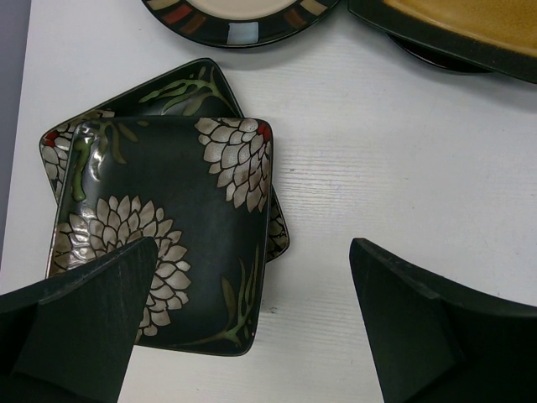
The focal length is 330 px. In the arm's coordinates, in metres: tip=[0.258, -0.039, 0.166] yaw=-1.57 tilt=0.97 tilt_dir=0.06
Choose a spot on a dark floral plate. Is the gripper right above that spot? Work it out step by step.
Dark floral plate: pixel (190, 189)
Spot straight below the gripper: (270, 240)
Gap right in the picture: about -0.073 m
Gap up in the picture: about 0.045 m
Picture right, in the arm's axes = (cos(yaw), sin(yaw)) = (cos(-1.57), sin(-1.57)) = (0.001, -1.000)
Picture up, in the arm's axes = (-sin(yaw), cos(yaw)) = (1.000, 0.001)
Move = gap right * picture right + gap up * picture up = -0.073 * (0.001, -1.000) + 0.045 * (1.000, 0.001) = (0.045, 0.073) m
Goal = tip + move = (0.258, -0.039) + (0.045, 0.073) = (0.303, 0.034) m
Length of the move = sqrt(0.045^2 + 0.073^2) = 0.086 m
Lined up (within 0.02 m)? 0.086 >= 0.02, so no
